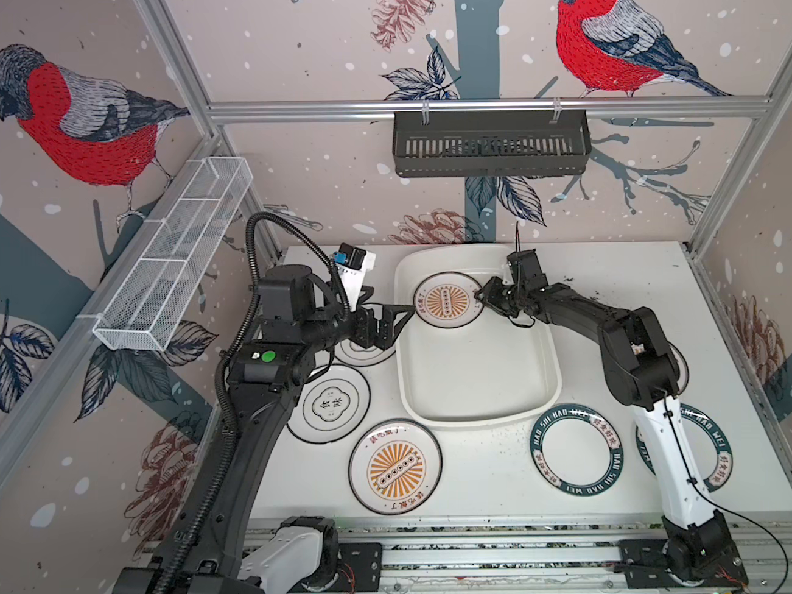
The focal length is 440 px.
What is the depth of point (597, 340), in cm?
66.4
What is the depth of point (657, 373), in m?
0.65
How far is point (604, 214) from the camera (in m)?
1.21
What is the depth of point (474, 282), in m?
1.14
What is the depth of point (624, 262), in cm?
119.4
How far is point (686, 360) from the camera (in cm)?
98.9
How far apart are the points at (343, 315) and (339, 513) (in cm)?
43.4
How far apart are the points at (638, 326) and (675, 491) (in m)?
0.25
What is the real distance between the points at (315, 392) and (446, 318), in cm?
34.1
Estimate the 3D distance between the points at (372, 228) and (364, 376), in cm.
44.5
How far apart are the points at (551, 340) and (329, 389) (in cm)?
49.2
